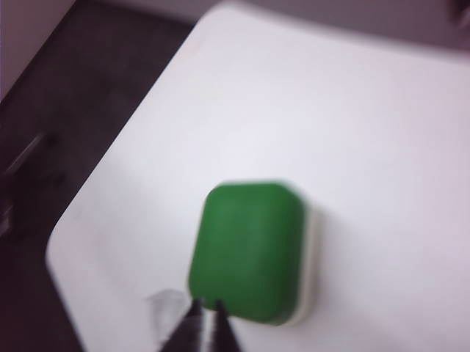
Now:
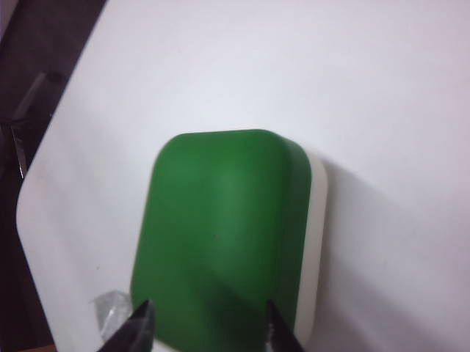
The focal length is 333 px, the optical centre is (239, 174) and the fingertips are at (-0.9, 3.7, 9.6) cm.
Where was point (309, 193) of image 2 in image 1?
[308, 223]
